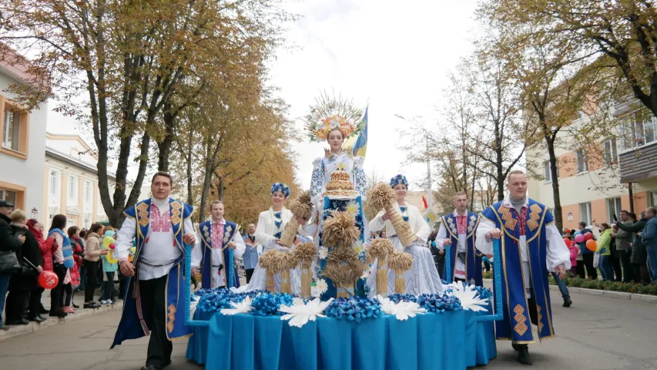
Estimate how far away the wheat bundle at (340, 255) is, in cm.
623.4
